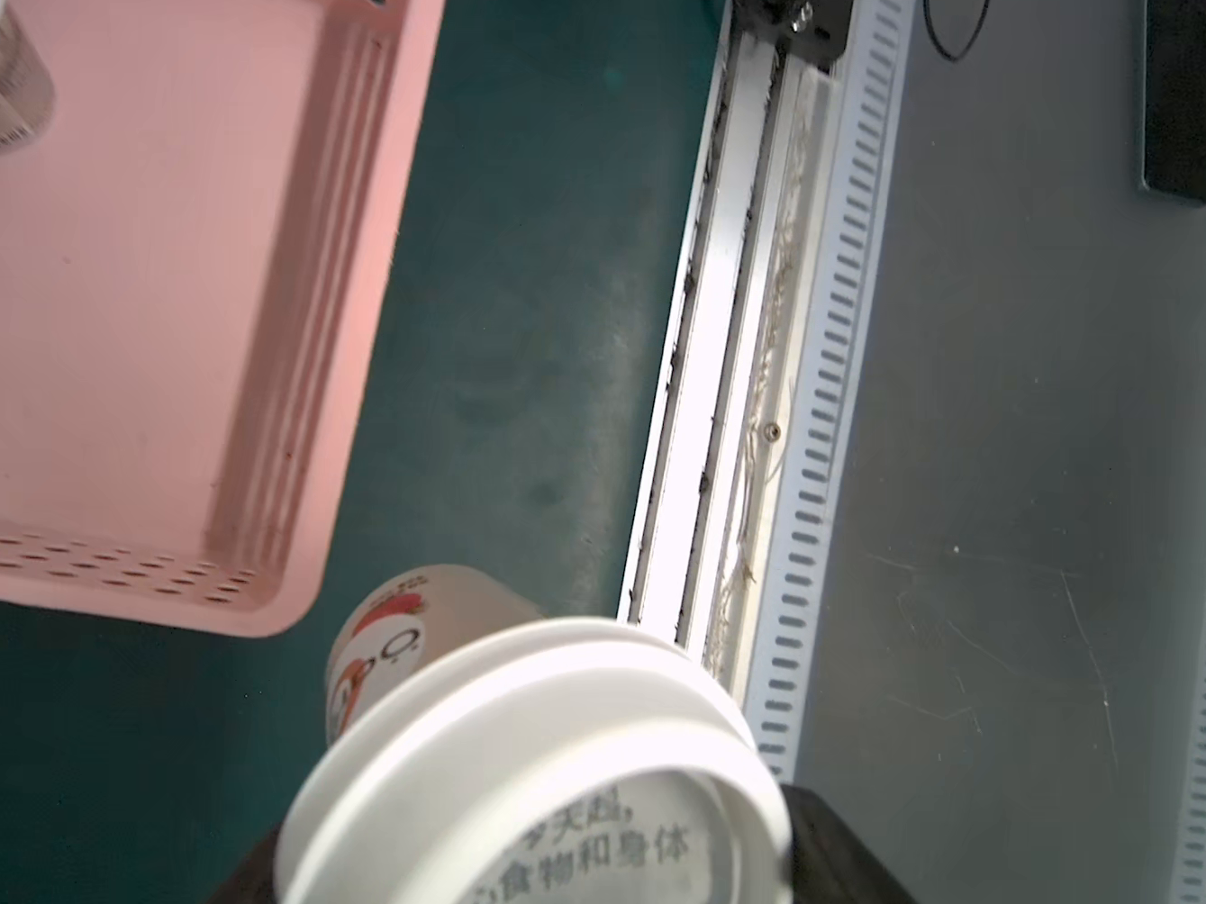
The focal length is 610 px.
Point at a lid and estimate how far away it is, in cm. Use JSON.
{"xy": [465, 829], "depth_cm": 6.3}
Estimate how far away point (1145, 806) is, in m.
0.42
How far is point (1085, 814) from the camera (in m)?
0.40
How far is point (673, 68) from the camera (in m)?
0.32
